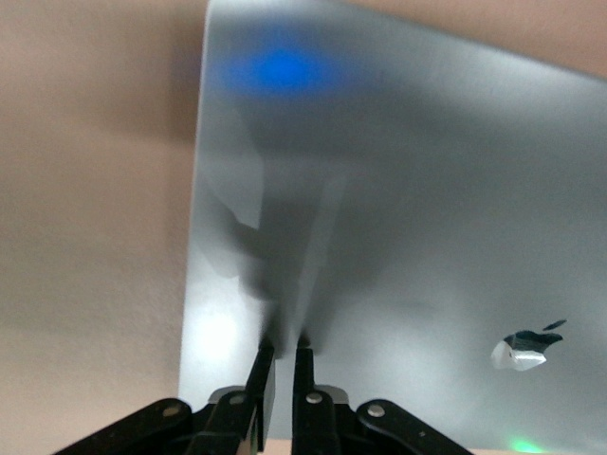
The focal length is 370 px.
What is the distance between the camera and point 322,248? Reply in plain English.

Depth: 134 millimeters.

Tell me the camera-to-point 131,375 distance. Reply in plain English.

About 176 millimeters from the camera.

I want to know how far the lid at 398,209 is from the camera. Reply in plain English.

Somewhere near 127 millimeters.

